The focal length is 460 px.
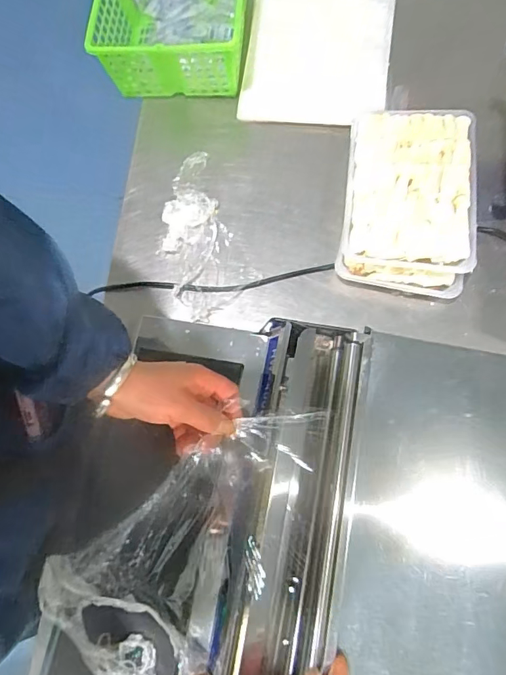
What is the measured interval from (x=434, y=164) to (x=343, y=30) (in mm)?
284

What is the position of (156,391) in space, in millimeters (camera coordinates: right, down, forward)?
(-80, 45, 384)

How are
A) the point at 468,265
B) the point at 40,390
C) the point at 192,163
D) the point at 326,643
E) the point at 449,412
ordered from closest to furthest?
the point at 40,390 → the point at 326,643 → the point at 449,412 → the point at 468,265 → the point at 192,163

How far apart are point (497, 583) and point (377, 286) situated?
0.356 metres

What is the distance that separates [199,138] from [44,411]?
0.476 m

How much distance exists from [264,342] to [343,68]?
46.4 cm

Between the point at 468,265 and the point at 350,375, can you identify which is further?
the point at 468,265

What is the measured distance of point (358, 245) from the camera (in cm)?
58.6

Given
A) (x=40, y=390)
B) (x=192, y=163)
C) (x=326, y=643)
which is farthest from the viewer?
(x=192, y=163)

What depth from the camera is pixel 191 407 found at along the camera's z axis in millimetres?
394

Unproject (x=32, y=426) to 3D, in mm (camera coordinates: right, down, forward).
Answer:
(-204, 82, 429)

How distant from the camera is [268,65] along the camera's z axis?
2.342 feet

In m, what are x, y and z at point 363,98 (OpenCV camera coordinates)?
(0.168, -0.364, 0.697)

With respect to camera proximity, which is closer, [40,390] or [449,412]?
[40,390]

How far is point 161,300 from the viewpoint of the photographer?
24.65 inches

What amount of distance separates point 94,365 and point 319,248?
385 mm

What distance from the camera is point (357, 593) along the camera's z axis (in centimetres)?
42.2

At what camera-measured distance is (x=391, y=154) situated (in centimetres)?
62.9

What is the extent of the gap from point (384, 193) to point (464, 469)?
360 mm

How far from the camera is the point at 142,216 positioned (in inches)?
26.32

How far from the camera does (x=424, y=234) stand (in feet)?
1.925

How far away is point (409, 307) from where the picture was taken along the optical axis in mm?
628

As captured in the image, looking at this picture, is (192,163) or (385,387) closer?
(385,387)
